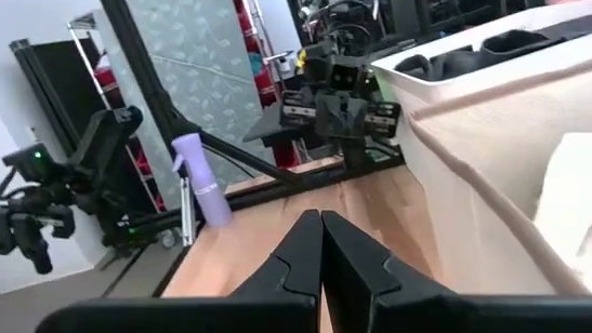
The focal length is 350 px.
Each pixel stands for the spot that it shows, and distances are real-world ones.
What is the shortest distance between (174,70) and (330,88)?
240.3cm

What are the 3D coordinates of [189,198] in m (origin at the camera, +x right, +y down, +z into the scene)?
(-0.229, 0.069, 0.753)

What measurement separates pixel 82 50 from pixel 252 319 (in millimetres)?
3187

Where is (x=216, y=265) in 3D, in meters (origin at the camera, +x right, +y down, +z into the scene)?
(-0.139, 0.174, 0.616)

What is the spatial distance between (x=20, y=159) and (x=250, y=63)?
7.042ft

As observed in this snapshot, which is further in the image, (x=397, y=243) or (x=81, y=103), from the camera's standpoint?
(x=81, y=103)

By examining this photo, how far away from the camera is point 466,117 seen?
310 mm

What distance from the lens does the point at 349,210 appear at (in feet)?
2.150

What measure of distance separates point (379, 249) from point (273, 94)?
2784mm

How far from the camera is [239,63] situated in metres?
2.668

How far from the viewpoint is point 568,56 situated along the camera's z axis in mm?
326

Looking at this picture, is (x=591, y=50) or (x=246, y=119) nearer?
(x=591, y=50)

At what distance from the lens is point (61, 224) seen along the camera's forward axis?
0.674 m

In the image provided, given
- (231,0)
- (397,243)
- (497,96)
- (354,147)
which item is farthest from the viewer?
(231,0)

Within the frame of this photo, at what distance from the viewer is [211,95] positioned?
2.738 meters

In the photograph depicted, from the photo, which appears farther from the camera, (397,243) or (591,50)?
(397,243)

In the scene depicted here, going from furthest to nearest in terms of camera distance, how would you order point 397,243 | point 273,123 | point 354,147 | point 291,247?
point 273,123
point 354,147
point 397,243
point 291,247

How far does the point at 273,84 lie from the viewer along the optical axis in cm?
274.9

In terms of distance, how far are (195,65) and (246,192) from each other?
2.073 m

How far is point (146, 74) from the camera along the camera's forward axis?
71.9cm

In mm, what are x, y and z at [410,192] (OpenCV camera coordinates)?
(207, 48, 642)

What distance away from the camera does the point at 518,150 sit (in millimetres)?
314

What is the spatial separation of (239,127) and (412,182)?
227.5cm
